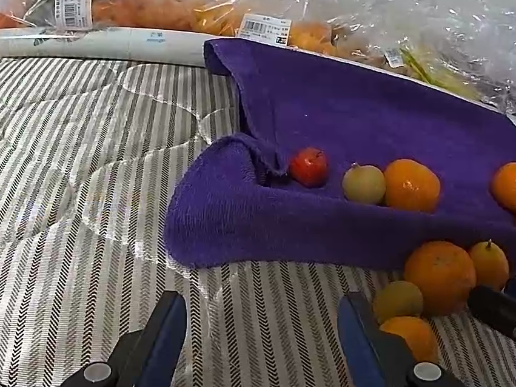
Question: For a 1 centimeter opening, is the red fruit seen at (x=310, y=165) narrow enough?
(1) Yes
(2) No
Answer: 2

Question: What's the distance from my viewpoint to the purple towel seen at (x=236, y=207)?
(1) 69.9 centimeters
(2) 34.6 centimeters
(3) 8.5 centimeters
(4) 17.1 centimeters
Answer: 4

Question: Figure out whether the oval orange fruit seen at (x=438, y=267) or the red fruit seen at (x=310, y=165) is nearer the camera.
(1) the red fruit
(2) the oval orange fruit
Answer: 2

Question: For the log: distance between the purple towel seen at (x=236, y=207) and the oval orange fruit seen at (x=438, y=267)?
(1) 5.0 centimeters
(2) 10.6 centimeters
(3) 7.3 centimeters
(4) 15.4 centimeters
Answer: 2

